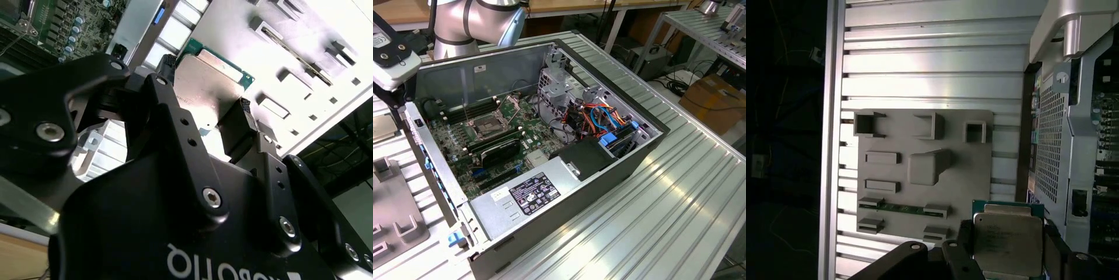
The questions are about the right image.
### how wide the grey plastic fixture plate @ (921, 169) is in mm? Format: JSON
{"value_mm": 213}

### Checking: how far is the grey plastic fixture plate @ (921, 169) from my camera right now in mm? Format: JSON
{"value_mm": 218}

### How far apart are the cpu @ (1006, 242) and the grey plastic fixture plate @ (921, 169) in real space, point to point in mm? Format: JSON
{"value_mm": 98}

